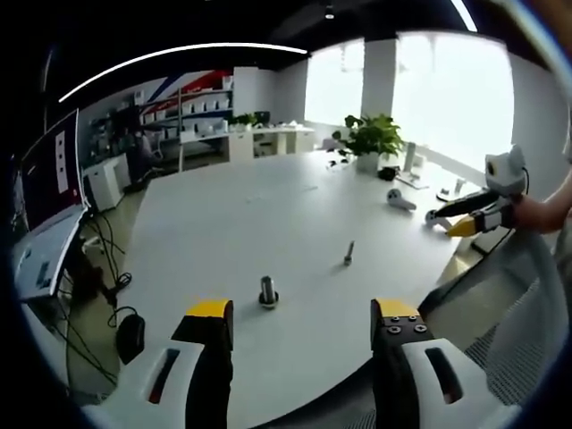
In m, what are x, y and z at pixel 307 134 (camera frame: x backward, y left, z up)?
(-3.307, -0.174, 1.563)

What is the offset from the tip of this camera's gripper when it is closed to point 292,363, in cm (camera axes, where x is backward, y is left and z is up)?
(-9.8, 0.5, -16.7)

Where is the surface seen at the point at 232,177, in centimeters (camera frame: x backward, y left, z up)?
(-86.6, 31.4, 19.7)

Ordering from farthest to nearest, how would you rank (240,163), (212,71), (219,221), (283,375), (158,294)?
(212,71)
(240,163)
(219,221)
(158,294)
(283,375)

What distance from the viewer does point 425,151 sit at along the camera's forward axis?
2082mm

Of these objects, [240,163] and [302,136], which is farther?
[302,136]

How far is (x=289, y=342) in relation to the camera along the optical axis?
253mm

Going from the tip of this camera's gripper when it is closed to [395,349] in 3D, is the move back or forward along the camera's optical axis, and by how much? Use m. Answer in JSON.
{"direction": "back", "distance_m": 0.069}

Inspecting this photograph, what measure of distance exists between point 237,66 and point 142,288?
20.616ft

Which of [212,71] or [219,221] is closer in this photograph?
[219,221]

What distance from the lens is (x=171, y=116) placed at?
12.524 feet

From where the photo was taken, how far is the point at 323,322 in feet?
0.946

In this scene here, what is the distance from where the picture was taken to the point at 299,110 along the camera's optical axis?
14.115ft

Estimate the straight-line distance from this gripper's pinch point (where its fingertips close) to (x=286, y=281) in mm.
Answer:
254

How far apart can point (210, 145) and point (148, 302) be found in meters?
5.241

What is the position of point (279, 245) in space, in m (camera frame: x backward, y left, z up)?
(-0.460, 0.045, -0.067)

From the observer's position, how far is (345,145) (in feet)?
3.173

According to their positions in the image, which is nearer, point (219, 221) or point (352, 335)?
point (352, 335)

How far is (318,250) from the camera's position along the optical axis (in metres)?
0.451

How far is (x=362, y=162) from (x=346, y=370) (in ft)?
3.479

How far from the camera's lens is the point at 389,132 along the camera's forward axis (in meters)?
0.882

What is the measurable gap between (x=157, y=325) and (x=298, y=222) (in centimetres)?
45.0

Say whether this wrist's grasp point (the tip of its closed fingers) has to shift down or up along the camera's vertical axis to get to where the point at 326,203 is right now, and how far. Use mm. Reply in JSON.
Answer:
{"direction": "up", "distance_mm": 103}

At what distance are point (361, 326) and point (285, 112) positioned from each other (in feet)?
18.098

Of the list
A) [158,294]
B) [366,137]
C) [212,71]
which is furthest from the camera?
[212,71]

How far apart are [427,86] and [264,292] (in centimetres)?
306.0

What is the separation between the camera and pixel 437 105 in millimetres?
1699
